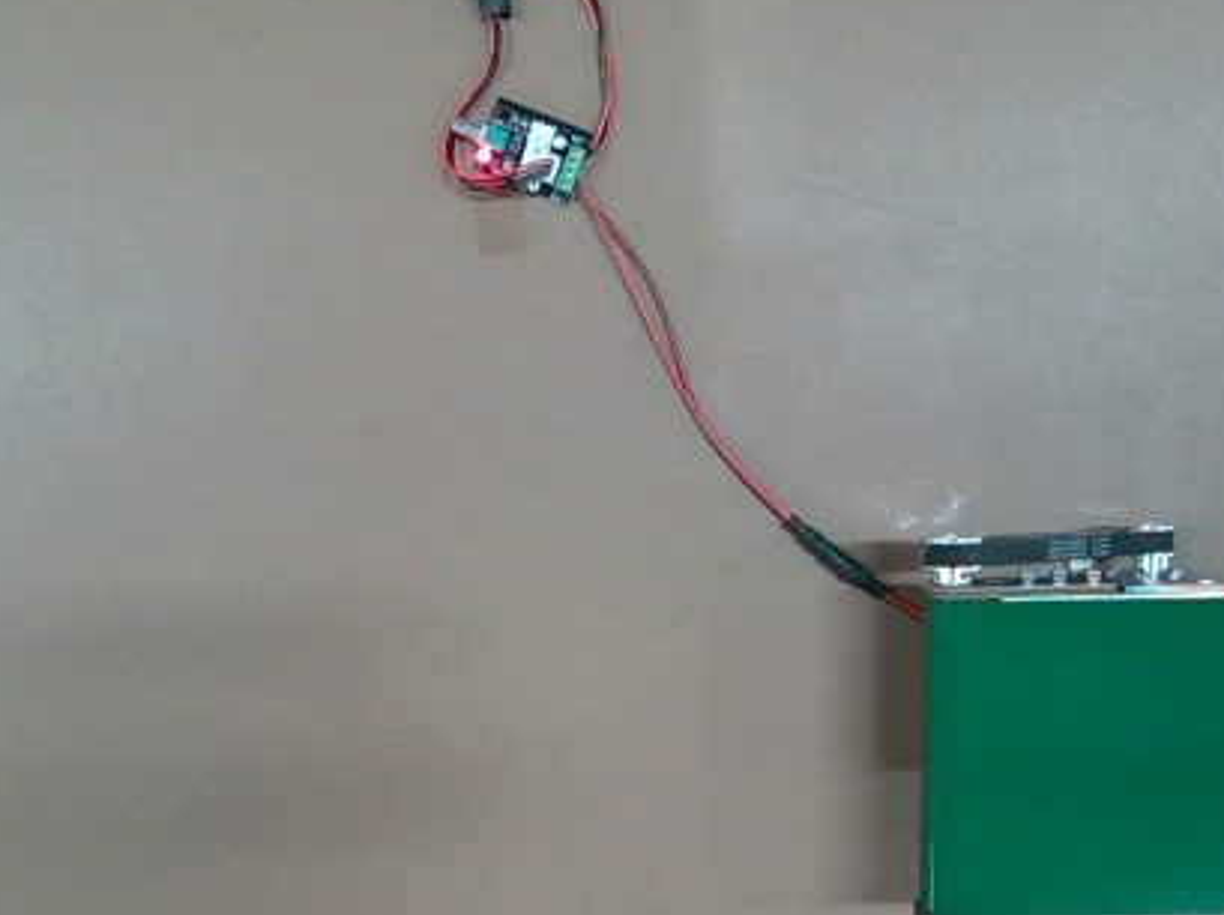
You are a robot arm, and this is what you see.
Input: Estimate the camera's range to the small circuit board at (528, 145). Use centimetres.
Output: around 53.9 centimetres
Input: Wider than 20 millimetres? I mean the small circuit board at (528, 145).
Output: yep
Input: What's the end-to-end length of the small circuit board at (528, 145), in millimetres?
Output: around 52 millimetres
